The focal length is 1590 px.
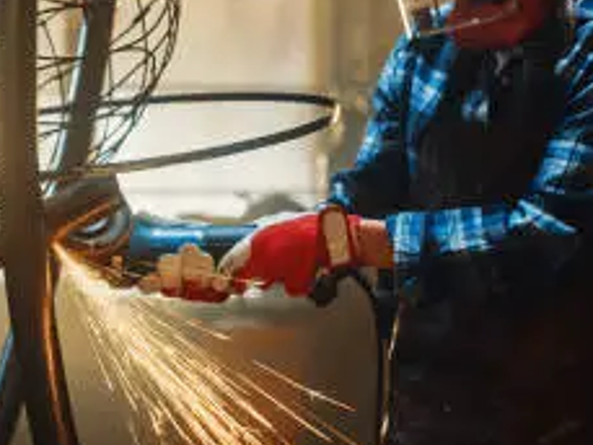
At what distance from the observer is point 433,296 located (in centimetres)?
166

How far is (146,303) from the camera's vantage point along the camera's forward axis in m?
3.53

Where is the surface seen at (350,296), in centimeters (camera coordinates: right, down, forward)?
(14, 20, 422)

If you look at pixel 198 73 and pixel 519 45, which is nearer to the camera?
pixel 519 45

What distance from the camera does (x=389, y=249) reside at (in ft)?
5.50

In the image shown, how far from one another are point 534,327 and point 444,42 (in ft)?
1.24

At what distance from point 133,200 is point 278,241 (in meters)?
2.54

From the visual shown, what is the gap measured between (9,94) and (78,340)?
318cm

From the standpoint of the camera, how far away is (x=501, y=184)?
178 cm

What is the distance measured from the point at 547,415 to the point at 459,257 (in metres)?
0.22

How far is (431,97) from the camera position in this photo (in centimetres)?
186

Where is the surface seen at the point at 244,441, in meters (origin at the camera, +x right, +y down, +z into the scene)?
(-0.13, 0.56, 4.10)

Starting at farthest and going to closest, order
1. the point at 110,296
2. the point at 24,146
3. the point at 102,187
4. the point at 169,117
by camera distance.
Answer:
the point at 169,117 > the point at 110,296 > the point at 102,187 > the point at 24,146

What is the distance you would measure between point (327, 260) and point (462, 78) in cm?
32

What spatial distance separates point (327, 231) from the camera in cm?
165

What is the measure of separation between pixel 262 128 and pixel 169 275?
8.38ft

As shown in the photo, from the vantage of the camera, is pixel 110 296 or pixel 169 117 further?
pixel 169 117

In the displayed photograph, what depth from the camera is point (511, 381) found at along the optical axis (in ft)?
5.69

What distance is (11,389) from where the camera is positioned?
157cm

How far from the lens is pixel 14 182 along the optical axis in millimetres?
1021

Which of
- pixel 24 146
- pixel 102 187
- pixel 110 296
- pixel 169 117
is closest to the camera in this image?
pixel 24 146

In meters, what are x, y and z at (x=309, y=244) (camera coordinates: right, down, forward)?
(0.01, 0.02, 1.64)

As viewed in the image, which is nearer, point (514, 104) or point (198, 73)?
point (514, 104)
